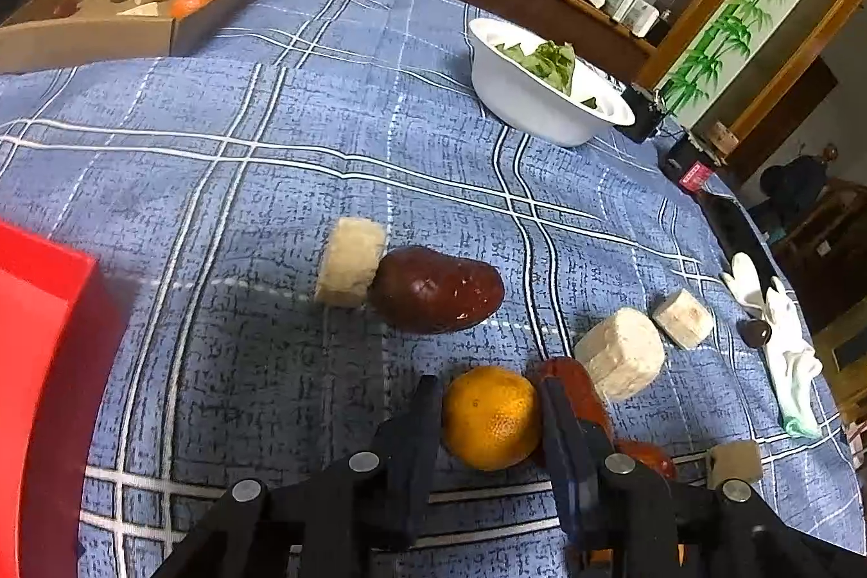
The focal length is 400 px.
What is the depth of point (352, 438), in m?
0.108
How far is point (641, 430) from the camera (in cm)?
16.4
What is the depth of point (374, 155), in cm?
18.6
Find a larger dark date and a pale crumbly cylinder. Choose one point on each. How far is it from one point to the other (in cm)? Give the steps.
Larger dark date: pixel (437, 288), depth: about 13.0 cm
Pale crumbly cylinder: pixel (350, 262), depth: about 11.8 cm
Difference across the image: about 2.7 cm
Depth difference = 13.0 - 11.8 = 1.2 cm
Distance = sqrt(difference across the image^2 + depth difference^2) = sqrt(2.7^2 + 1.2^2) = 3.0 cm
